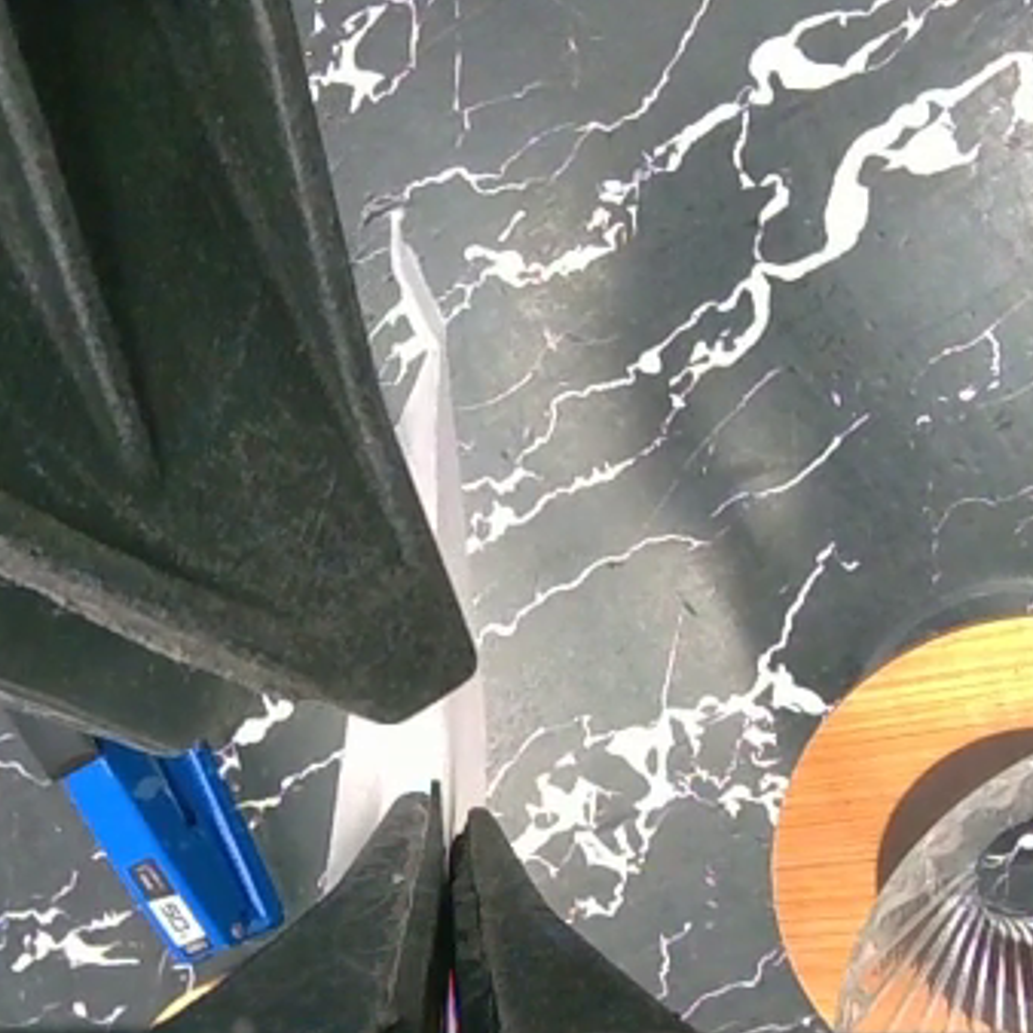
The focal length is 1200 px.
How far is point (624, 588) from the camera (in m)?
0.386
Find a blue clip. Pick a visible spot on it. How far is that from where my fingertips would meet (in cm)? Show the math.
Where the fingertips would meet: pixel (448, 836), depth: about 14.9 cm
Blue clip: pixel (163, 814), depth: about 42.5 cm
Forward = object depth - fingertip depth = 42.5 - 14.9 = 27.6 cm
Right of the fingertips: about -10.5 cm
Down from the fingertips: about 2.8 cm
Total distance = sqrt(forward^2 + right^2 + down^2) = sqrt(27.6^2 + (-10.5)^2 + 2.8^2) = 29.7 cm
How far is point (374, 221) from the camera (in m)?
0.398
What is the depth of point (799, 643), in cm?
36.9
